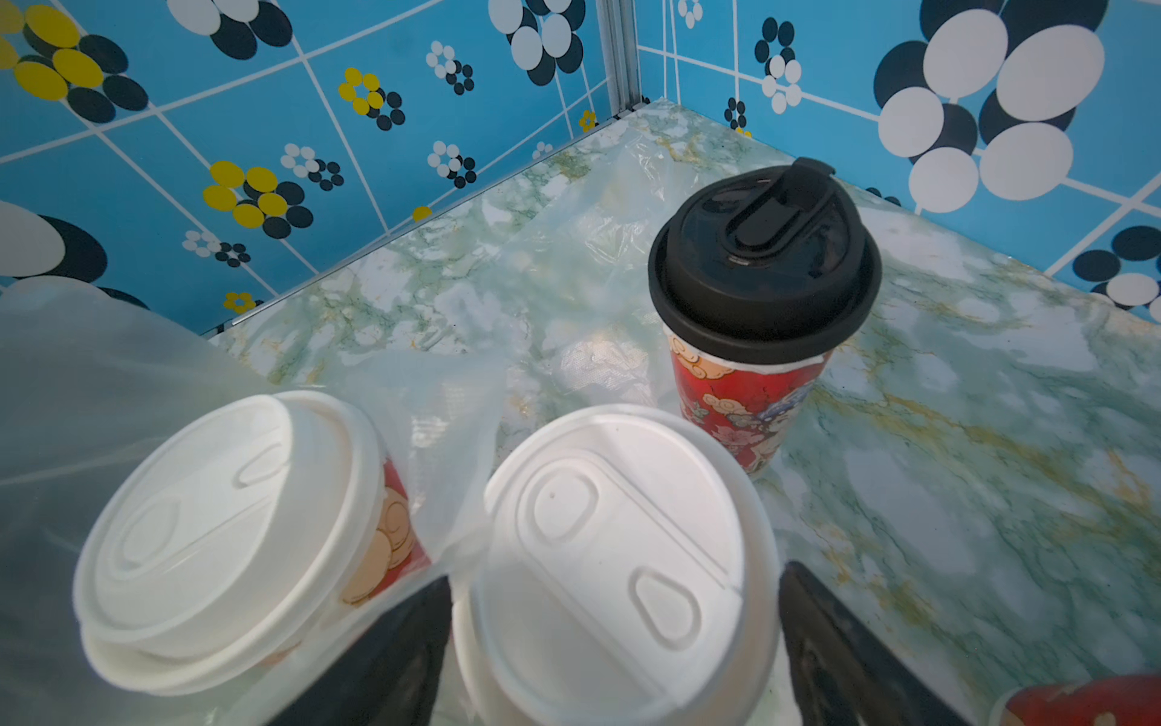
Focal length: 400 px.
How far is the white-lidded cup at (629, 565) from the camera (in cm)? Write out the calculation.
Physical size ≈ 7.4 cm
Edges: (482, 565), (780, 565)
Size in the image = 780 − 482 = 298 px
Depth = focal length × physical size ÷ size in the image = 400 × 7.4 ÷ 298 = 9.9 cm
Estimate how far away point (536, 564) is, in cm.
10.3
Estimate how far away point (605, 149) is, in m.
0.558
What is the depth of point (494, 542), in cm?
10.8
